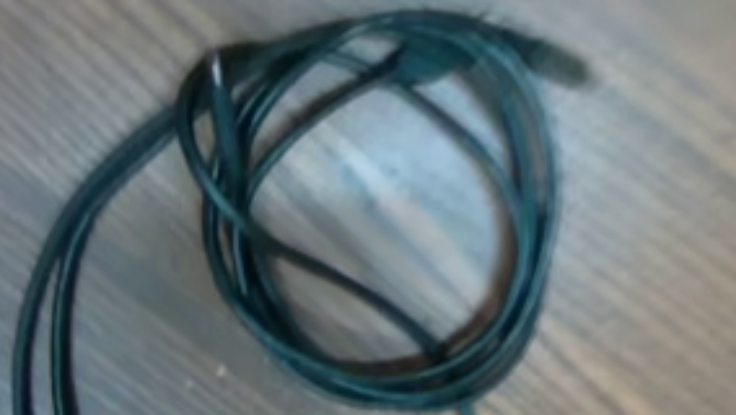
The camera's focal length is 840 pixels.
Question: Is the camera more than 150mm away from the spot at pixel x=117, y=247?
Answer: Yes

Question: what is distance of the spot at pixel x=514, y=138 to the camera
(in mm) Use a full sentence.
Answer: The depth of the spot at pixel x=514, y=138 is 300mm.

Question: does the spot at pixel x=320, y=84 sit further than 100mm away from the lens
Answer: Yes

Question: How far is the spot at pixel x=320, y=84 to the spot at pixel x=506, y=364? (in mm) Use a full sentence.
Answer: The real-world distance between the spot at pixel x=320, y=84 and the spot at pixel x=506, y=364 is approximately 119mm.

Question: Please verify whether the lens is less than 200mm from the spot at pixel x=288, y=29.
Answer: No

